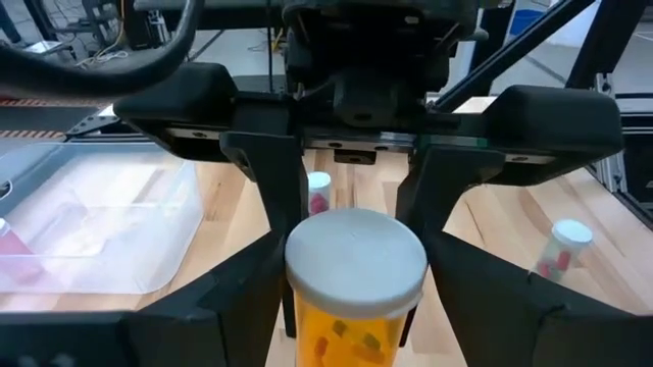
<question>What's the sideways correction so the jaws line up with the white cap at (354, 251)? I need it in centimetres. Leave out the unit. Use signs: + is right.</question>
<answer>-0.2</answer>
